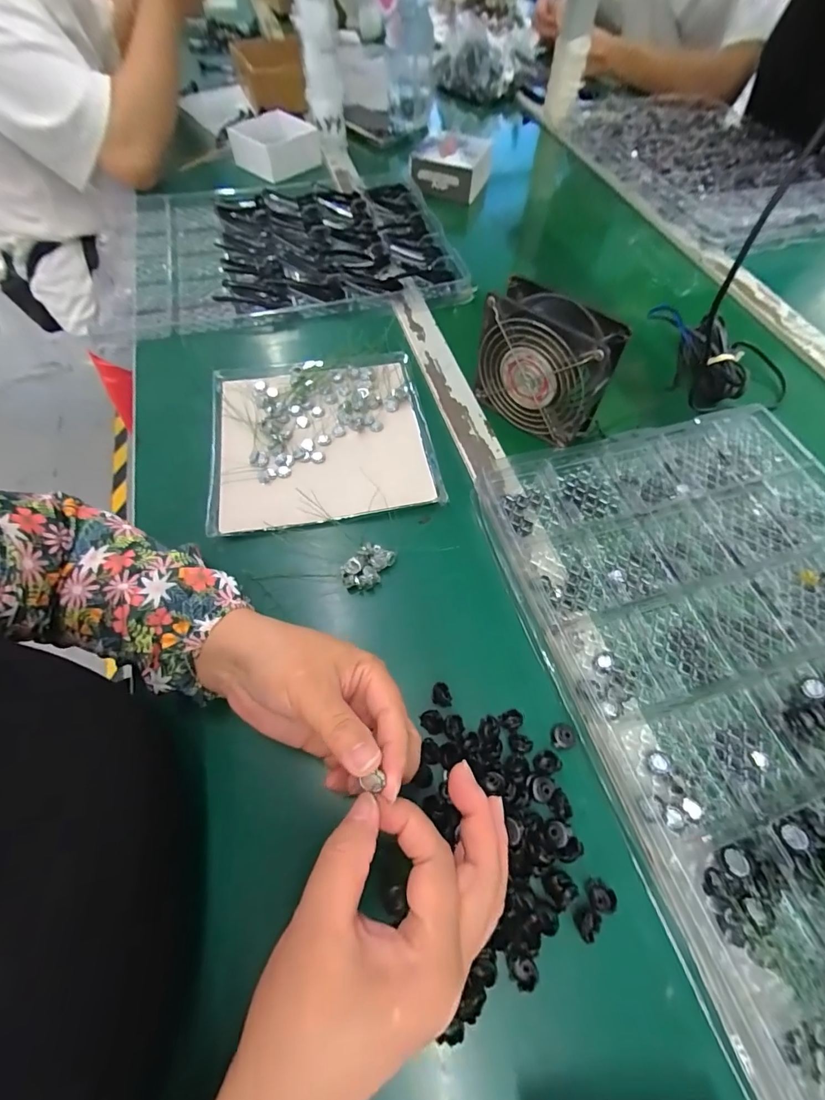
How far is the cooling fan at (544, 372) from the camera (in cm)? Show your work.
Edges: (484, 304), (617, 365)
True size ~ 13.5 cm
Apparent size = sqrt((617 - 484)**2 + (365 - 304)**2) = 146 px
Focal length ~ 440 px
Depth = focal length * true size / apparent size = 440 * 13.5 / 146 = 40.7 cm
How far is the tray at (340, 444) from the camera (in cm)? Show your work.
Edges: (207, 524), (446, 492)
True size ~ 23.2 cm
Apparent size = sqrt((446 - 207)**2 + (524 - 492)**2) = 241 px
Depth = focal length * true size / apparent size = 440 * 23.2 / 241 = 42.4 cm
